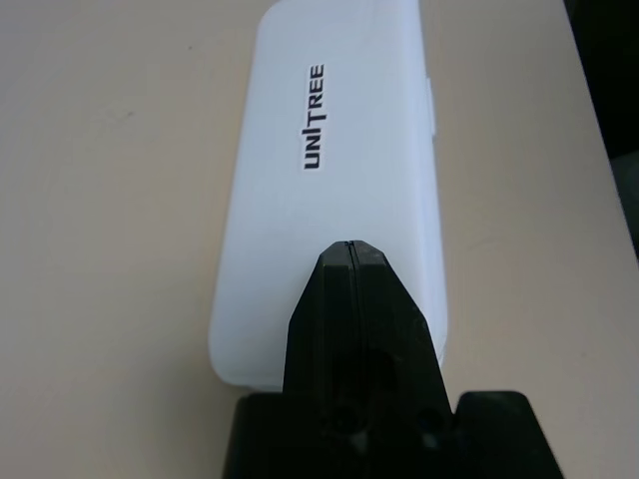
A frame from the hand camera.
**Can you tell me whether the point at 358,339 or the point at 477,222 is closer to the camera?
Options: the point at 477,222 | the point at 358,339**
the point at 358,339

**Which has more distance from the camera: the point at 212,436 or the point at 92,317?
Options: the point at 92,317 | the point at 212,436**
the point at 92,317

**What's the z-distance of the point at 164,368 from the camera?
Options: 1.5 inches | 6.7 inches | 3.2 inches**
6.7 inches

**Report the depth value at the point at 214,226.
Options: 11.5 inches | 7.9 inches | 5.4 inches | 3.7 inches**
7.9 inches

**Could you check if the point at 132,248 is closer to the camera than 18 inches?
Options: Yes | No**
Yes

**what's the real distance the point at 212,436 to the point at 214,226
Options: 1.8 inches | 17.9 inches | 3.8 inches | 8.3 inches**
3.8 inches

